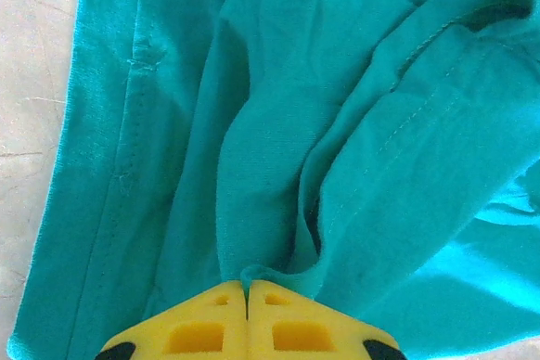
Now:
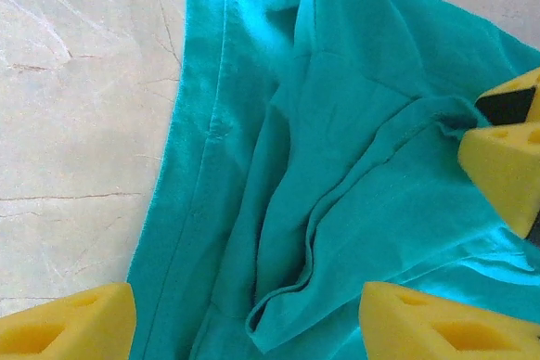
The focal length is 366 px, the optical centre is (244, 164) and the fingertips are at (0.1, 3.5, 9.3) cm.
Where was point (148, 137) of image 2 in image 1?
[41, 71]
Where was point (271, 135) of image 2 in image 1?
[223, 63]
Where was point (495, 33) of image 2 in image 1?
out of view
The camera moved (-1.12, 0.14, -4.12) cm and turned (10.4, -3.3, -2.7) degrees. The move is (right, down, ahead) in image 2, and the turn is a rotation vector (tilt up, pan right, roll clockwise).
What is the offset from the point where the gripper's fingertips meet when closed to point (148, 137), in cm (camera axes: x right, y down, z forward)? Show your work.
Same point in image 1: (41, 71)
Lens distortion: small
With the camera's turn undone = (41, 71) rotated by (-10.4, 3.3, 2.7) degrees = (76, 133)
Parallax in x = 76 - 148 = -72 px
Pixels from centre = 76 - 244 = -168 px
Depth = (focal length * move right - pixels from centre * move ahead) / parallax = (366 * (-1.12) - (-168) * (-4.12)) / (-72) = (-409.92 - 692.16) / (-72) = -1102.08 / (-72) = 15.3 cm
Right of the camera = (x - centre x) * depth / focal length = (148 - 244) * 15.3 / 366 = -4.0 cm
Down from the camera = (y - centre y) * depth / focal length = (137 - 164) * 15.3 / 366 = -1.1 cm
Offset = (right, down, depth) - fingertips = (-4.0, -1.1, 15.3) - (0.1, 3.5, 9.3) = (-4.1, -4.6, 6.0) cm
If I closed now, would that point be between the fingertips? no
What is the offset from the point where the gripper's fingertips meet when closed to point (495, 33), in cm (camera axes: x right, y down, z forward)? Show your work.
Same point in image 1: out of view, so can't triangulate
Estimated depth ~ 19.2 cm
Right of the camera ~ 13.4 cm
Down from the camera ~ -7.0 cm
Offset = (right, down, depth) - fingertips = (13.4, -7.0, 19.2) - (0.1, 3.5, 9.3) = (13.3, -10.5, 9.9) cm
If I closed now, would that point be between the fingertips? no
